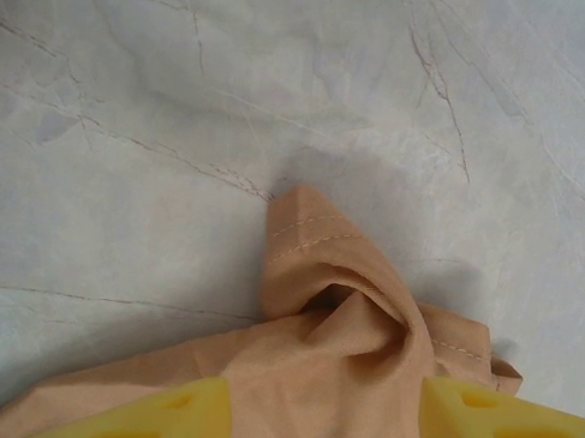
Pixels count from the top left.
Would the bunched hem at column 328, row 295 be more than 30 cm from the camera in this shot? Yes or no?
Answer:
no
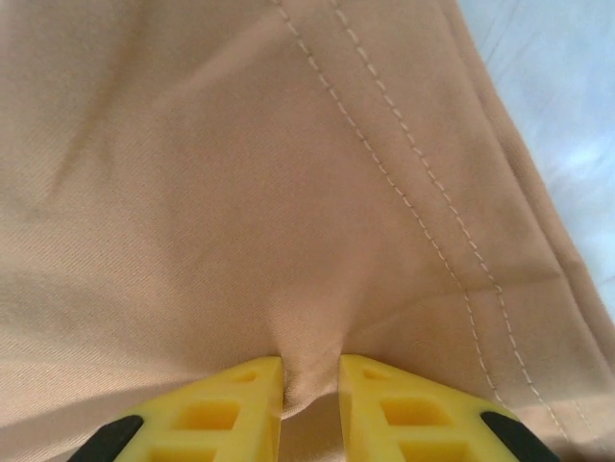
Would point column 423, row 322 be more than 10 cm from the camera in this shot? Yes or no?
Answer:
no
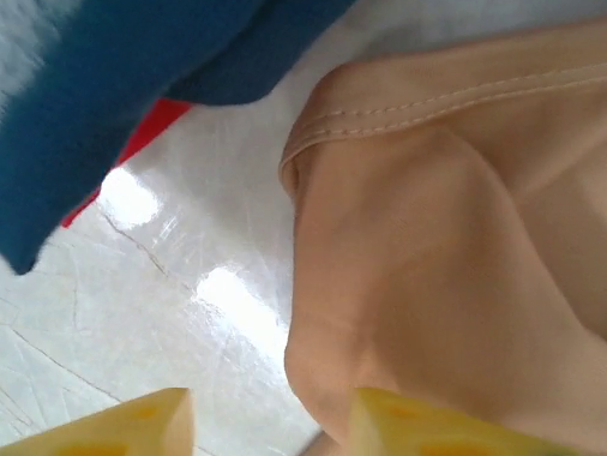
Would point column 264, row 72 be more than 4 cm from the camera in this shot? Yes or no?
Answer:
yes
